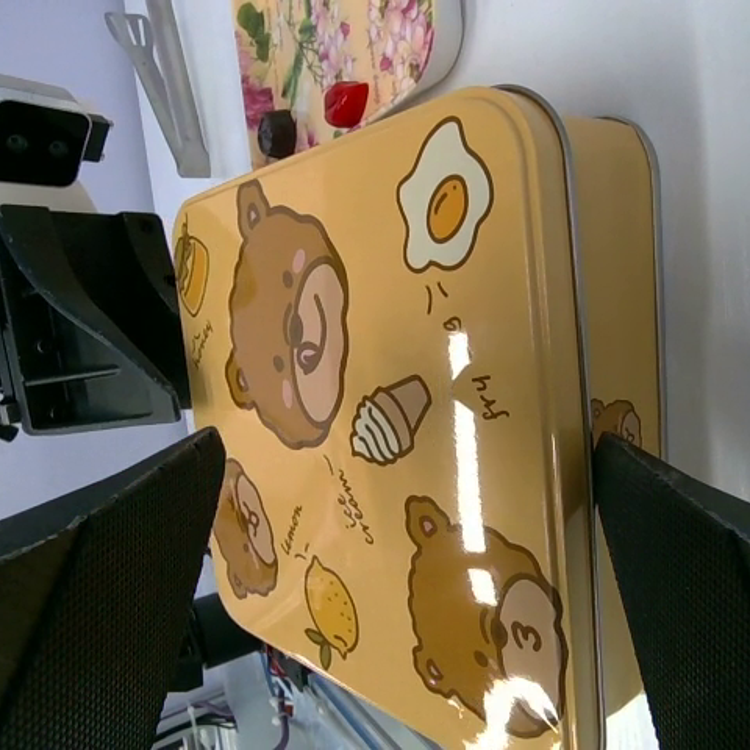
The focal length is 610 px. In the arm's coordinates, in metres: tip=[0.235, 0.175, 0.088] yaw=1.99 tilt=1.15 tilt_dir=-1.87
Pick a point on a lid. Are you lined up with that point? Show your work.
Lid: pixel (378, 297)
Spot straight below the gripper: (452, 438)
Gap right in the picture ~ -0.028 m
Gap up in the picture ~ 0.033 m
Picture right, in the arm's axes = (cos(yaw), sin(yaw)) = (cos(1.99), sin(1.99)) = (-0.407, 0.913)
Picture up, in the arm's axes = (-sin(yaw), cos(yaw)) = (-0.913, -0.407)
Move = gap right * picture right + gap up * picture up = -0.028 * (-0.407, 0.913) + 0.033 * (-0.913, -0.407) = (-0.019, -0.039) m
New position = tip + move = (0.235, 0.175) + (-0.019, -0.039) = (0.216, 0.136) m
Length of the move = sqrt((-0.019)**2 + (-0.039)**2) = 0.043 m
Lined up (within 0.02 m)? 0.043 >= 0.02, so no
